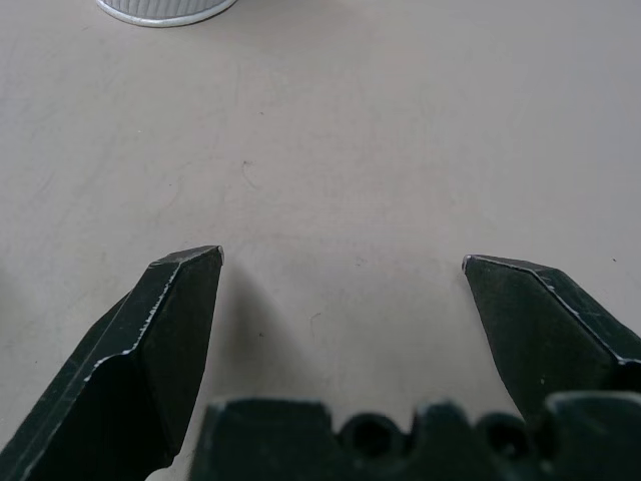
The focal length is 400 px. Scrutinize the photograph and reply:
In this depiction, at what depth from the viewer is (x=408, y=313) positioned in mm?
106

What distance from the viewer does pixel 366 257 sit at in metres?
0.12

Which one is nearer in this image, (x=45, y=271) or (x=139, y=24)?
(x=45, y=271)

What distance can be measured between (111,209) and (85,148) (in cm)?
2.8

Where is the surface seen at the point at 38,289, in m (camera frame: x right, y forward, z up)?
(-0.075, 0.105, -0.013)

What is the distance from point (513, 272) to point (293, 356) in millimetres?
54

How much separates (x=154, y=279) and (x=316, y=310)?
4.7 cm

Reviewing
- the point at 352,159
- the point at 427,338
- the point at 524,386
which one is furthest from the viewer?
the point at 352,159

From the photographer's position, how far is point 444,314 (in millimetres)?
106

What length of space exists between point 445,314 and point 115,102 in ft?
0.43

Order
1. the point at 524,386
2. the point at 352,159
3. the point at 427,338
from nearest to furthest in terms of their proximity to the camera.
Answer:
the point at 524,386
the point at 427,338
the point at 352,159

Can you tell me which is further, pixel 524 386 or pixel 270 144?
pixel 270 144

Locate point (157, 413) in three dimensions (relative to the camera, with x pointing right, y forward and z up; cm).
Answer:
(-2.5, 6.2, -2.7)

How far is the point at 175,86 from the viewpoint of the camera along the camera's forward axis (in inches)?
5.78

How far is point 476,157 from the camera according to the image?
0.14m

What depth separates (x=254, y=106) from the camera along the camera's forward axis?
14.3cm

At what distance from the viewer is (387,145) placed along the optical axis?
0.452ft

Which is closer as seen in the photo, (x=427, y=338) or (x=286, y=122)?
(x=427, y=338)

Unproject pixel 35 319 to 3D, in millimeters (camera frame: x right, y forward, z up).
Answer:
(-73, 101, -21)

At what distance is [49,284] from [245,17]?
0.434ft

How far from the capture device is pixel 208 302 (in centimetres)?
8.5

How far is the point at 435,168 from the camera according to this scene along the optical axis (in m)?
0.13
